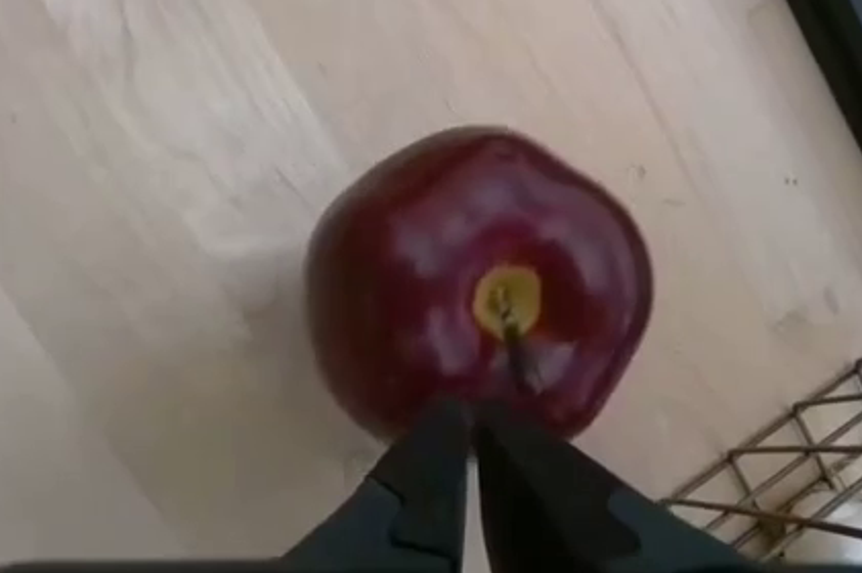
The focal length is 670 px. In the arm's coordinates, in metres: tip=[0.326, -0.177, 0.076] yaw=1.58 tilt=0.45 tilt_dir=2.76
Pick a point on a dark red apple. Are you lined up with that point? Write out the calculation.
Dark red apple: pixel (480, 262)
Going straight down, the gripper lands at: (398, 386)
Gap right in the image: about 0.002 m
Gap up in the image: about 0.027 m
Image right, in the arm's axes = (cos(yaw), sin(yaw)) = (cos(1.58), sin(1.58)) = (-0.009, 1.000)
Image up, in the arm's axes = (-sin(yaw), cos(yaw)) = (-1.000, -0.009)
Move = gap right * image right + gap up * image up = 0.002 * (-0.009, 1.000) + 0.027 * (-1.000, -0.009) = (-0.027, 0.002) m
New position = tip + move = (0.326, -0.177) + (-0.027, 0.002) = (0.299, -0.175) m
Length of the move = sqrt((-0.027)^2 + 0.002^2) = 0.027 m
Lined up (within 0.02 m)? 0.027 >= 0.02, so no
